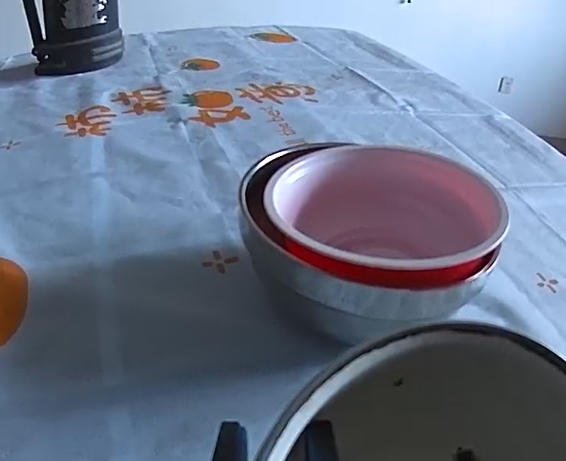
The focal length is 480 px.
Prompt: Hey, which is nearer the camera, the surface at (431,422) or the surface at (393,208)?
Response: surface at (431,422)

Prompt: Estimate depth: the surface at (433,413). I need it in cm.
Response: 12.6

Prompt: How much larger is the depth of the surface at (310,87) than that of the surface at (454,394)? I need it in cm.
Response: 42.9

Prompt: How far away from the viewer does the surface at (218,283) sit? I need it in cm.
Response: 25.8

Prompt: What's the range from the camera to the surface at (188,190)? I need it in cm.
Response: 33.7

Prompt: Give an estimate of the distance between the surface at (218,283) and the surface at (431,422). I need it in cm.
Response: 15.7

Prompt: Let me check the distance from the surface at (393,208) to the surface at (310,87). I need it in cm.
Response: 33.3

